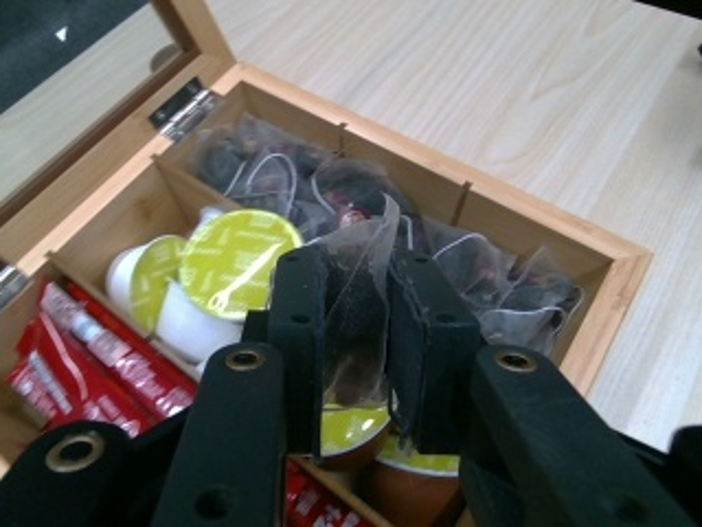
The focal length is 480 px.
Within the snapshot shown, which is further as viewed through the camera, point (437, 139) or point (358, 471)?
point (437, 139)

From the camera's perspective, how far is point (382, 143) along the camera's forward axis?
239mm

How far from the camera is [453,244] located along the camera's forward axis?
0.760 feet

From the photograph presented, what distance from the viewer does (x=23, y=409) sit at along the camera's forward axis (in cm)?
23.0

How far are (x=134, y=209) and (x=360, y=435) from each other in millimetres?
168

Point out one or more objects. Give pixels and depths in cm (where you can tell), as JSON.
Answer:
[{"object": "clear pyramid tea bag", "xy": [356, 319]}, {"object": "box", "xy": [549, 225], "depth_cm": 21.5}]

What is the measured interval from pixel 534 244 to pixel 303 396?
0.175 metres

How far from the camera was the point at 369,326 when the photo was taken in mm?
103

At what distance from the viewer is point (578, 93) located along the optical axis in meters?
0.359

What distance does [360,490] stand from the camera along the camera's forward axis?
0.600ft

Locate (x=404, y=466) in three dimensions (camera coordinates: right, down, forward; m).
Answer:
(0.020, 0.076, 0.180)

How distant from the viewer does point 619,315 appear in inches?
7.65

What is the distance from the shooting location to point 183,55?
25.3cm

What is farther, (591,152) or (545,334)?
(591,152)

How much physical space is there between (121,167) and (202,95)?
0.203ft

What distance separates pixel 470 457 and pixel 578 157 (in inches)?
11.85

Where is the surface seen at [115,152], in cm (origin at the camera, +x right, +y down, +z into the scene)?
(-12.0, -5.7, 23.3)

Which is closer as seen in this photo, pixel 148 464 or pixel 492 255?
pixel 148 464
